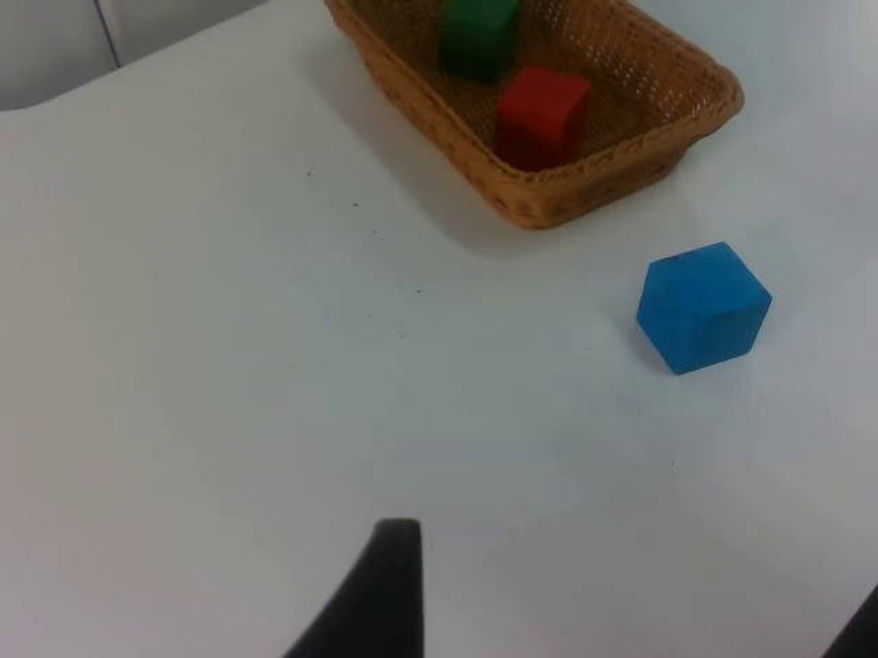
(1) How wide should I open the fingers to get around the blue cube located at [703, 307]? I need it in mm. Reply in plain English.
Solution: The real width of the blue cube located at [703, 307] is roughly 76mm.
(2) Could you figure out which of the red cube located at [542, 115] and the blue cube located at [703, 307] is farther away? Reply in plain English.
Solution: Of the red cube located at [542, 115] and the blue cube located at [703, 307], the more distant from the viewpoint is the red cube.
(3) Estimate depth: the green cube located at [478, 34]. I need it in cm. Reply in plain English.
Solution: The green cube located at [478, 34] lies at roughly 63.2cm from the camera.
